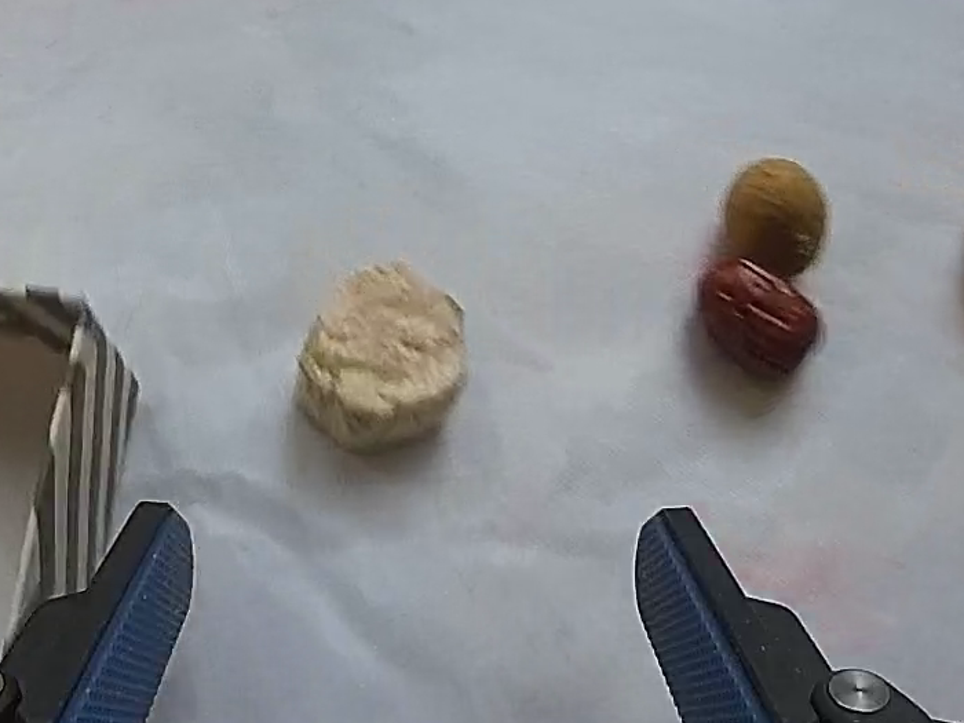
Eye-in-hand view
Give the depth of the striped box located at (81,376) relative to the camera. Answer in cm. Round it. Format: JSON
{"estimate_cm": 12}
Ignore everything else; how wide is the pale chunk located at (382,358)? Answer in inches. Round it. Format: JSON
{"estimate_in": 1}
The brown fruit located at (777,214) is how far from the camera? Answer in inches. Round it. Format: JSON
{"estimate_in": 6}
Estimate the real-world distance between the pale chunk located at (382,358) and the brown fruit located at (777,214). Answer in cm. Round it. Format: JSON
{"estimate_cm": 8}
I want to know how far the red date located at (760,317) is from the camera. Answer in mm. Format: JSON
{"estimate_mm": 151}
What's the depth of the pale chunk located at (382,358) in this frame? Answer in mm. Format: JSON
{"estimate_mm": 143}
